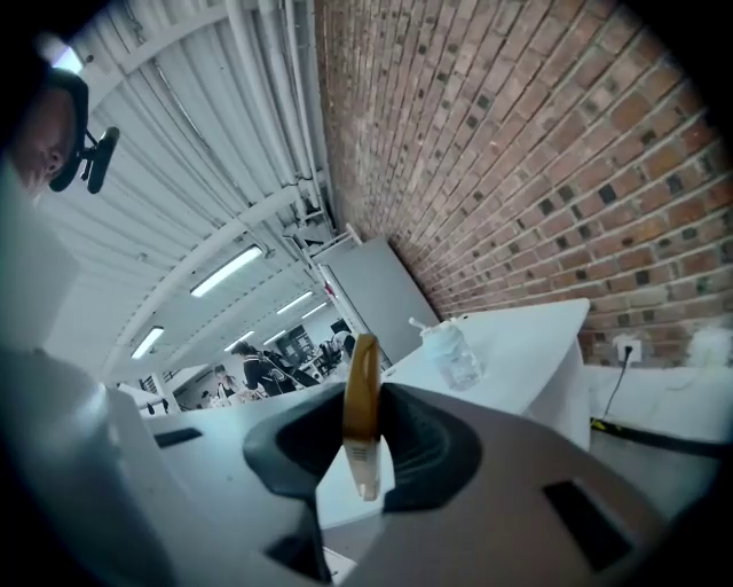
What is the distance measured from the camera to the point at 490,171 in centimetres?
43.9

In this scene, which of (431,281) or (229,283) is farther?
(229,283)

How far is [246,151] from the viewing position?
1.220m

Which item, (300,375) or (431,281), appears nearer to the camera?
(431,281)

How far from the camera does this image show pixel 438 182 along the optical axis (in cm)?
67.1

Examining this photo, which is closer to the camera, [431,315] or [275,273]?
[431,315]

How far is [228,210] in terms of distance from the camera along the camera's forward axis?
1.644 m

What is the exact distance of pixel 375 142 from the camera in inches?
32.49

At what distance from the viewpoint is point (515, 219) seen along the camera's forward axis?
46.1cm

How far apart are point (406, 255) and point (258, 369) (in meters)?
1.987

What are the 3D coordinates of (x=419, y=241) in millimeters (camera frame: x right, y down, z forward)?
(349, -360, 1069)

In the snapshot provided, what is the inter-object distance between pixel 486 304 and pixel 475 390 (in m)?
0.663

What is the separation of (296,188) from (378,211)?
1.006 metres

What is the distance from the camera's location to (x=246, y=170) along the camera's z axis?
1401 mm

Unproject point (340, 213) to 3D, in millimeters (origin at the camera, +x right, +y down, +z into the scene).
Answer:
(-346, -1132, 2214)

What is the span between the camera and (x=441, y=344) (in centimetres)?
34.9

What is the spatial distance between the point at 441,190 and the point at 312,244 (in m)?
2.181

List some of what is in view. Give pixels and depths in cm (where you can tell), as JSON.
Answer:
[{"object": "calculator", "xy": [361, 374]}, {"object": "bottle", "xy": [452, 354], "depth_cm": 33.7}]
